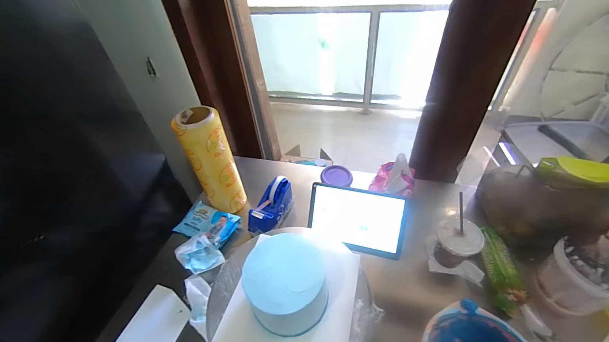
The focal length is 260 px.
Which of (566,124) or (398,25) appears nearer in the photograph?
(566,124)

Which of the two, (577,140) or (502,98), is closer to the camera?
(577,140)

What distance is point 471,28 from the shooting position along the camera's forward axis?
629mm

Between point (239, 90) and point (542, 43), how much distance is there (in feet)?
6.648

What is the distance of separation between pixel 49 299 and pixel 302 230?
0.643 m

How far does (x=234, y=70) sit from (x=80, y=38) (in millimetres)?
416

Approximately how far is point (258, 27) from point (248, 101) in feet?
5.009

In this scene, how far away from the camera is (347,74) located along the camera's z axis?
238.9 centimetres

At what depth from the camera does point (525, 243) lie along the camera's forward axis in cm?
61.0

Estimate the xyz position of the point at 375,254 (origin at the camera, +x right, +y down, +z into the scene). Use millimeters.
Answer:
(182, 213, 674)

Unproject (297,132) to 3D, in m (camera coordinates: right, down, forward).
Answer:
(-0.063, -0.320, 2.218)

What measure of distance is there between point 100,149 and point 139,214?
23.5 centimetres

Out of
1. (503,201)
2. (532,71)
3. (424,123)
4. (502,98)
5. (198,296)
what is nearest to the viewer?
(198,296)

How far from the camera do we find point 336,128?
2214 mm

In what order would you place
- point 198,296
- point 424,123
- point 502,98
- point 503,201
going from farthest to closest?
point 502,98 > point 424,123 > point 503,201 > point 198,296

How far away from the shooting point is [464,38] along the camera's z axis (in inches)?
25.81

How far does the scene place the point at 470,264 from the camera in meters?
0.607

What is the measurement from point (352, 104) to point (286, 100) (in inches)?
26.16

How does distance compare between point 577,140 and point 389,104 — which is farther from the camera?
point 389,104

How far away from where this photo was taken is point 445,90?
29.82 inches

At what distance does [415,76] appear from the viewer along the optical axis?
6.881ft

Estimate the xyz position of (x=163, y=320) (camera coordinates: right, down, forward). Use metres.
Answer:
(-0.313, 0.332, 0.587)

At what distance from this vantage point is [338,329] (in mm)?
430
